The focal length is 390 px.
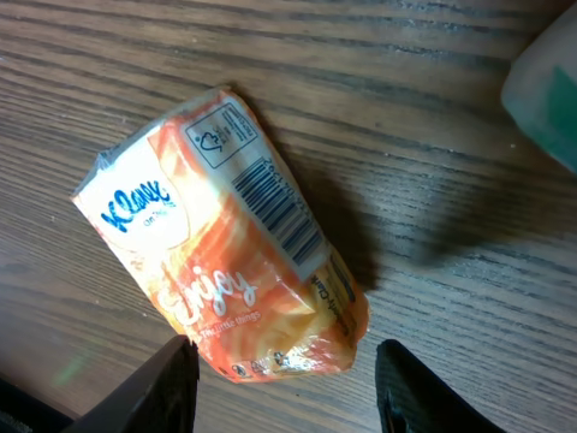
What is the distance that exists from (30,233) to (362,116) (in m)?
0.177

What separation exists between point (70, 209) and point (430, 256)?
5.62 inches

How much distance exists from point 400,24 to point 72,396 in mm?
350

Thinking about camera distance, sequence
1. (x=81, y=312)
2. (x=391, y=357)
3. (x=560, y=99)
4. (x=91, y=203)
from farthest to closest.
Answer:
1. (x=81, y=312)
2. (x=91, y=203)
3. (x=391, y=357)
4. (x=560, y=99)

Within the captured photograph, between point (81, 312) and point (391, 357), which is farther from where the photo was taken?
point (81, 312)

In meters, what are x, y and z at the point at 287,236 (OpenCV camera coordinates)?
(0.000, 0.005, 0.094)

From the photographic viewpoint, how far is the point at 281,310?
0.313 ft

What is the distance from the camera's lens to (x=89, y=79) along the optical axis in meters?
0.118

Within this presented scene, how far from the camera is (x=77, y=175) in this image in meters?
0.148

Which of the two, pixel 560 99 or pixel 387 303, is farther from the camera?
pixel 387 303

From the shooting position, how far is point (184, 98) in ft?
0.352

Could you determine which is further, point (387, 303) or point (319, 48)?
point (387, 303)

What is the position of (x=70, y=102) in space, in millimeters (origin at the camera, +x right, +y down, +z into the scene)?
(-71, -37, 128)

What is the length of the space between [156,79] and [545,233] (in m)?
0.105

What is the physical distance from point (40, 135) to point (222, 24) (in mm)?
94

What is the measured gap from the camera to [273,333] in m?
0.100

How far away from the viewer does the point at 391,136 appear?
0.088 m

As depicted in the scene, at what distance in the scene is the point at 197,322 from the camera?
0.109 m

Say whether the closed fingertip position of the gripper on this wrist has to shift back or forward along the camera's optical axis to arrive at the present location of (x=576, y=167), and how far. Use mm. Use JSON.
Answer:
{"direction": "back", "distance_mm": 42}

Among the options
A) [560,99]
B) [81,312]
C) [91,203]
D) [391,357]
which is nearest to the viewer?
[560,99]

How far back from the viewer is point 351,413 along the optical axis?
15.5cm

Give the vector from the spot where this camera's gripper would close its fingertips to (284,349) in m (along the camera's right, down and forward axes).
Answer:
(-0.003, 0.000, 0.006)

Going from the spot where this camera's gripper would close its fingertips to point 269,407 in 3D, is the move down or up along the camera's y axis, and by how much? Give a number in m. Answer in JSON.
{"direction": "down", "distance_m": 0.054}

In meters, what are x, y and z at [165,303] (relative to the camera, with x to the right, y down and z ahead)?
(-0.035, 0.025, 0.112)

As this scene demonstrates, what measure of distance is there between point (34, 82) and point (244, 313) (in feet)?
0.346

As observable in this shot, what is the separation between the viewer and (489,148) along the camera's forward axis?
81 mm

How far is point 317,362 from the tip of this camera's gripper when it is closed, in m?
0.008
